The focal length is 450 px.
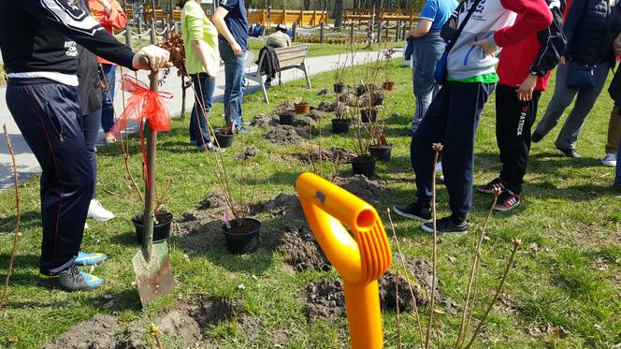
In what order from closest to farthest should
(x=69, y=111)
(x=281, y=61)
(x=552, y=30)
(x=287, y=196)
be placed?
(x=69, y=111)
(x=552, y=30)
(x=287, y=196)
(x=281, y=61)

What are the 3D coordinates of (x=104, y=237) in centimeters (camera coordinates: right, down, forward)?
(-153, 46, 336)

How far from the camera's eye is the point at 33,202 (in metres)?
3.94

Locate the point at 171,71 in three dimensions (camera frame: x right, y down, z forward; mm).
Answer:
(-3596, -2664, 11734)

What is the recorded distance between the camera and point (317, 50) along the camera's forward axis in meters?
19.1

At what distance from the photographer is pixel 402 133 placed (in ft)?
21.2

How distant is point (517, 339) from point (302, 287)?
48.0 inches

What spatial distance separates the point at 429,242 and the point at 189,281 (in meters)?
1.74

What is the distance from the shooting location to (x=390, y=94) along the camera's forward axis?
9.16 meters

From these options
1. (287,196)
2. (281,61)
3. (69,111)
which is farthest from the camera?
(281,61)

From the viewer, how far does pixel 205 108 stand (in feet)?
17.0

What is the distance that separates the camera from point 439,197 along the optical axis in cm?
422

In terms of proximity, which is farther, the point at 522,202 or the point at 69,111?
the point at 522,202

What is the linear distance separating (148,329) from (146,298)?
0.96 feet

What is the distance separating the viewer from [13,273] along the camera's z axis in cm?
283

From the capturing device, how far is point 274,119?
6883 mm

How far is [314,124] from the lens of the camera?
262 inches

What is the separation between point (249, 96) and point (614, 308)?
7.08 meters

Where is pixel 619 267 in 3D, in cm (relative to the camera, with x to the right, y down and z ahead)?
(209, 63, 307)

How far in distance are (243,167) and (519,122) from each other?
2715 mm

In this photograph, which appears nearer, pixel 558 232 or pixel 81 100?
pixel 81 100

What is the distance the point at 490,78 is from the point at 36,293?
3159 mm

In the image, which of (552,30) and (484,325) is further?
(552,30)
